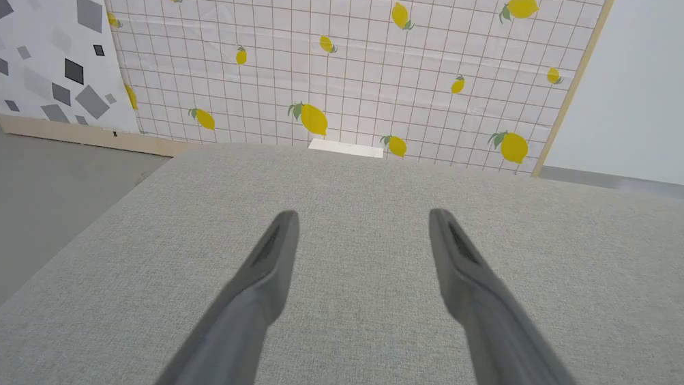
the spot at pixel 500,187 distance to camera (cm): 43.9
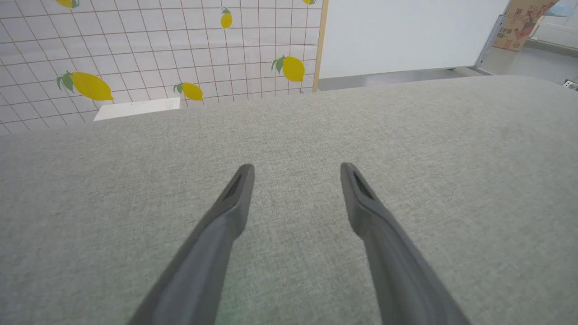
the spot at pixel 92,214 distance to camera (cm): 12.5
